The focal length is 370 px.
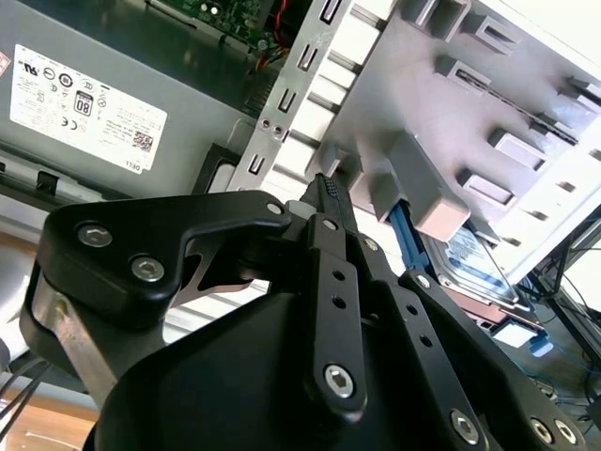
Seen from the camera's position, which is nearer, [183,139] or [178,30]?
[183,139]

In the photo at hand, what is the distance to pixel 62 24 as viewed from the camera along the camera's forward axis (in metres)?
0.176

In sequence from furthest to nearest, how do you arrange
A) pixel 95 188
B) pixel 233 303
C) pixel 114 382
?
1. pixel 233 303
2. pixel 95 188
3. pixel 114 382

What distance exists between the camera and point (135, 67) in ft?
0.609

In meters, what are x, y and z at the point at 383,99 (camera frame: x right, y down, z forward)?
(0.077, -0.114, 0.339)

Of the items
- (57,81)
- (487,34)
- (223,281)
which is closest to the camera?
(223,281)

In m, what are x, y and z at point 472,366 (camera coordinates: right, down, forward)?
(0.044, 0.036, 0.093)

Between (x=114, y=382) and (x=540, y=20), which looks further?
(x=540, y=20)

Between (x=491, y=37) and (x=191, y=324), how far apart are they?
17.53 inches

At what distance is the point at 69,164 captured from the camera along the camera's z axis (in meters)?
0.213

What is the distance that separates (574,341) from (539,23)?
5.987ft

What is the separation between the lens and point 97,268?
0.069 metres

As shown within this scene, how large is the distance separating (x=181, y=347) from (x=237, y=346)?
1.0cm

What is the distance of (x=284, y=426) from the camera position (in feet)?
0.197

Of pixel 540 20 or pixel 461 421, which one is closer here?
pixel 461 421

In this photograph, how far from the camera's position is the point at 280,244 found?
110mm

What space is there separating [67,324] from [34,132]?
0.178 meters

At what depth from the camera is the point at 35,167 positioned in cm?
20.6

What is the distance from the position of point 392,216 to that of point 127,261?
1.009 ft

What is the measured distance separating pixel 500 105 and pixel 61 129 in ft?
1.140

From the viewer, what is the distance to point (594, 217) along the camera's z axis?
111.1 centimetres

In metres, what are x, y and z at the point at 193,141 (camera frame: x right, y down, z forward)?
(-0.058, -0.045, 0.205)

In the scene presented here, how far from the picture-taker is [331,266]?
3.78 inches
